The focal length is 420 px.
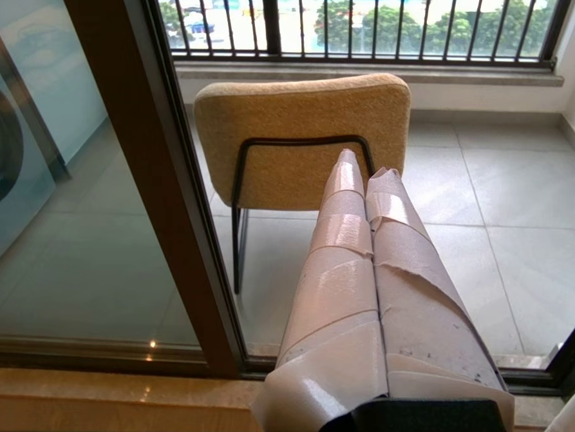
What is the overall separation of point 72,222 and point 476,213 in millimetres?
1564

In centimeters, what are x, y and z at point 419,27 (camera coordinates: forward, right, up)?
(214.3, 69.6, 99.1)

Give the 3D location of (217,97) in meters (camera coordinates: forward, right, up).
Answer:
(1.047, -0.167, 0.290)

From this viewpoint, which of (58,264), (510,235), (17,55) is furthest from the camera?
(510,235)

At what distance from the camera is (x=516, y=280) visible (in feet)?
5.048

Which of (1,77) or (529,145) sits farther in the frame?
(529,145)

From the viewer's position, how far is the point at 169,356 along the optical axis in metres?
1.315

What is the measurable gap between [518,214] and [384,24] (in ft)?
3.935

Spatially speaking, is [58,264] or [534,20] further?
[534,20]

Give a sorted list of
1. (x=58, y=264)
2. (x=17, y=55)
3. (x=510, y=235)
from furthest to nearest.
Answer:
(x=510, y=235), (x=58, y=264), (x=17, y=55)

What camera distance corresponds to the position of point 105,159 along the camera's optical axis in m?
0.801

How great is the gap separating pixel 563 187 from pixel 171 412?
6.230ft

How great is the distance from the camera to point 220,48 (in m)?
2.427

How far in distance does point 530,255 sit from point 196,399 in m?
1.368

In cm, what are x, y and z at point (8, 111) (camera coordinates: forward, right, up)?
(73.8, -46.2, 17.4)

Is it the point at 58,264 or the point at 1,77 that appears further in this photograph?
the point at 58,264

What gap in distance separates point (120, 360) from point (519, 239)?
1.569 meters

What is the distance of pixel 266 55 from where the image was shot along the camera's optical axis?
2410 millimetres

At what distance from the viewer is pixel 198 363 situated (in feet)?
4.289

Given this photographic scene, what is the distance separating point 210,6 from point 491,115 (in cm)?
164.7

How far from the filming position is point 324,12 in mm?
2184

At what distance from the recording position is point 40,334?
134.2 centimetres

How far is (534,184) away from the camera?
1.897 metres
